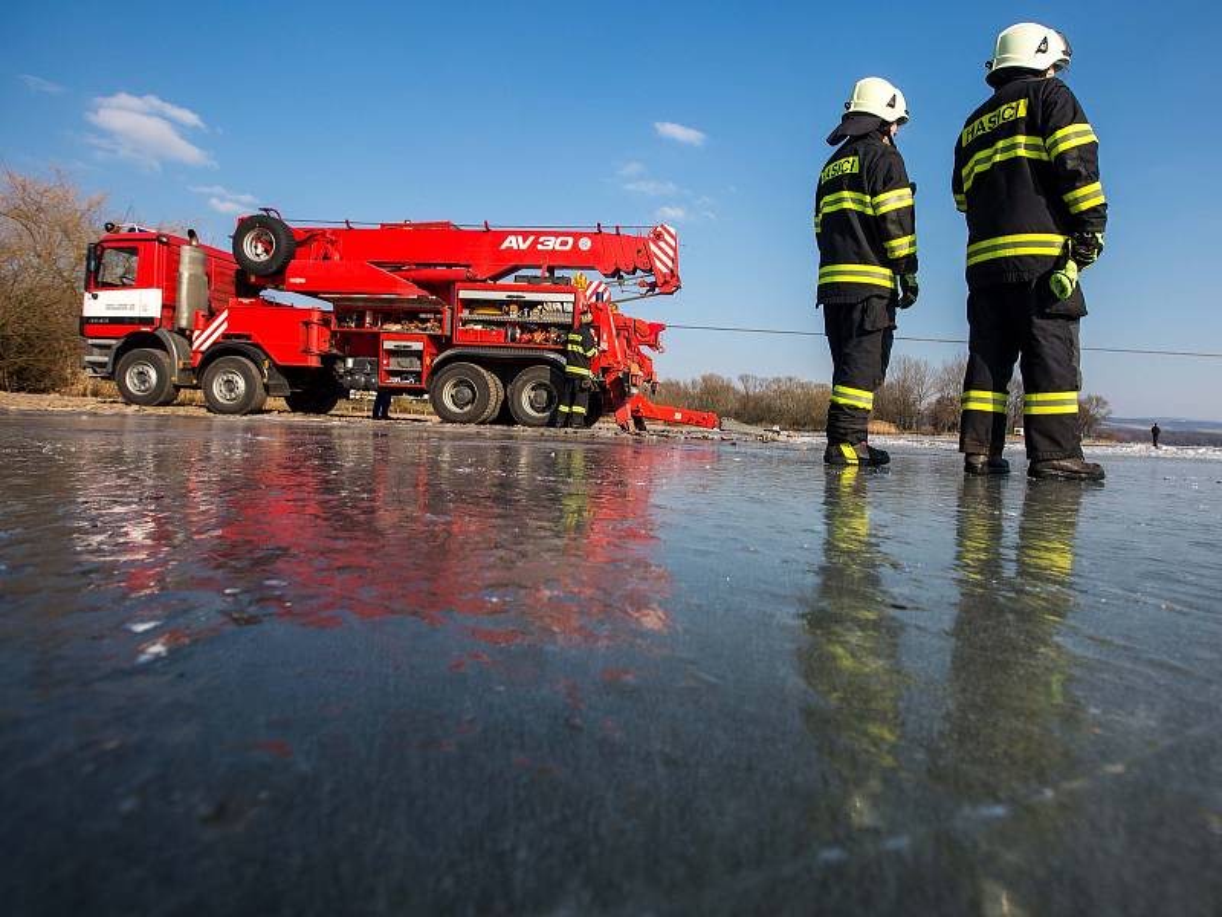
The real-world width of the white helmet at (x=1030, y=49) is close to 21 cm.
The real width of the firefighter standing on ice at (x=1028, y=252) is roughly 62 cm.
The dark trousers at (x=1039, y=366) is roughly 52 cm across.
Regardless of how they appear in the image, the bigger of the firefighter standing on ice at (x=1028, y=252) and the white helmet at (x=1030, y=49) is the firefighter standing on ice.
